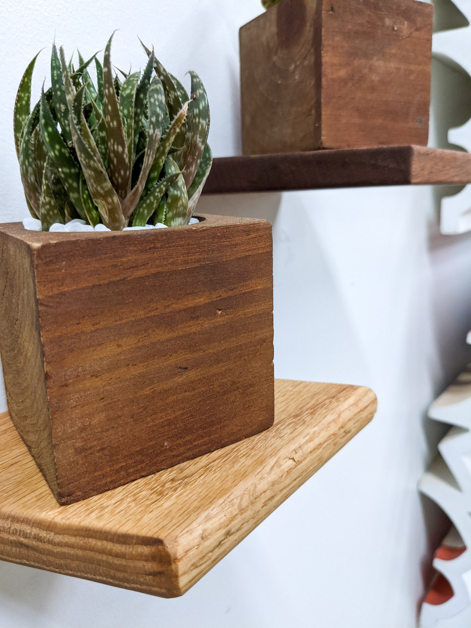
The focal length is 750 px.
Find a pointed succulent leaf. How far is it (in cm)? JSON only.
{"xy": [115, 132], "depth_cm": 29.5}
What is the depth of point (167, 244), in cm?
30.1
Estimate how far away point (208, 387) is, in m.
0.325
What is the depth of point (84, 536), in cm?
27.4
